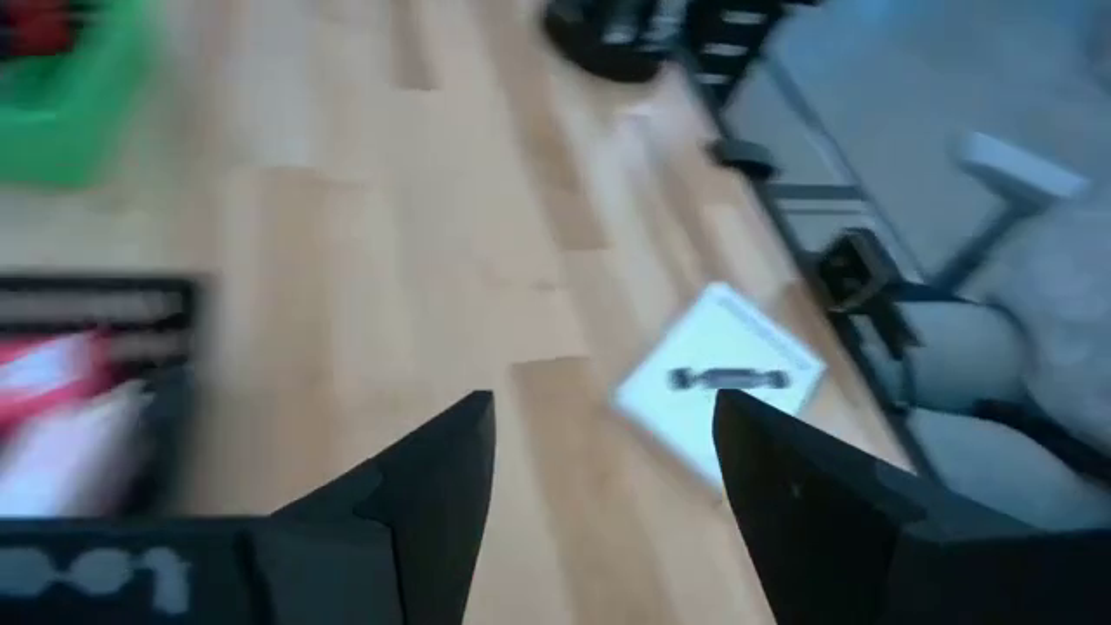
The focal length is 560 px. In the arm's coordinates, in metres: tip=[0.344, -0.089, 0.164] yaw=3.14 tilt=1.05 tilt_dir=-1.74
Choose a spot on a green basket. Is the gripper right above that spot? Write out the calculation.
Green basket: pixel (66, 94)
Spot straight below the gripper: (473, 607)
Error right in the picture ≈ -0.215 m
Error up in the picture ≈ 0.183 m
Picture right, in the arm's axes = (cos(yaw), sin(yaw)) = (cos(3.14), sin(3.14)) = (-1.000, 0.002)
Picture up, in the arm's axes = (-sin(yaw), cos(yaw)) = (-0.002, -1.000)
Move = error right × picture right + error up × picture up = -0.215 × (-1.000, 0.002) + 0.183 × (-0.002, -1.000) = (0.215, -0.183) m
Goal = tip + move = (0.344, -0.089) + (0.215, -0.183) = (0.559, -0.272) m
Distance to move = √(0.215² + (-0.183)²) = 0.282 m
Lined up (within 0.02 m)? 0.282 ≥ 0.02, so no
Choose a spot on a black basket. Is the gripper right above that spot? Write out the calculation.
Black basket: pixel (151, 301)
Spot straight below the gripper: (473, 607)
Error right in the picture ≈ -0.161 m
Error up in the picture ≈ 0.109 m
Picture right, in the arm's axes = (cos(yaw), sin(yaw)) = (cos(3.14), sin(3.14)) = (-1.000, 0.002)
Picture up, in the arm's axes = (-sin(yaw), cos(yaw)) = (-0.002, -1.000)
Move = error right × picture right + error up × picture up = -0.161 × (-1.000, 0.002) + 0.109 × (-0.002, -1.000) = (0.161, -0.109) m
Goal = tip + move = (0.344, -0.089) + (0.161, -0.109) = (0.505, -0.198) m
Distance to move = √(0.161² + (-0.109)²) = 0.194 m
Lined up (within 0.02 m)? 0.194 ≥ 0.02, so no
